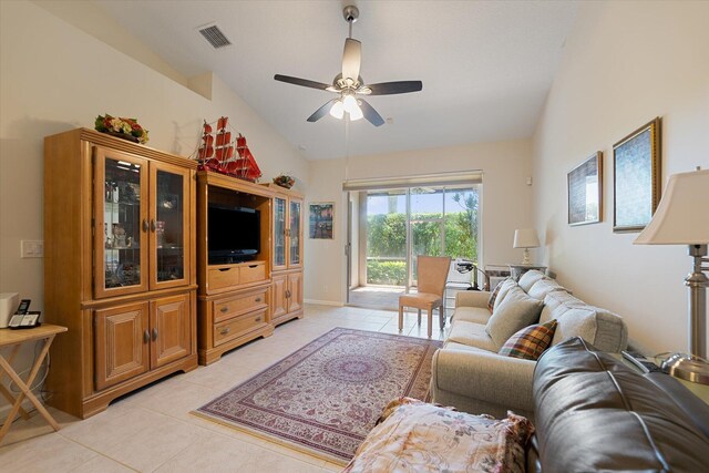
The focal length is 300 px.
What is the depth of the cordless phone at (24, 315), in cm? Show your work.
Opposite edges: (8, 322), (40, 322)
Real size parallel to the image plane ≈ 21.1 cm
Size in the image = 40 − 8 = 32 px
Depth = focal length × real size / size in the image = 300 × 21.1 / 32 = 197.8 cm
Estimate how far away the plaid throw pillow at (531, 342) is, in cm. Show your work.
Opposite edges: (498, 353), (556, 320)
Real size parallel to the image plane ≈ 36.7 cm
Size in the image = √((556 − 498)² + (353 − 320)²) = 67 px
Depth = focal length × real size / size in the image = 300 × 36.7 / 67 = 164.3 cm
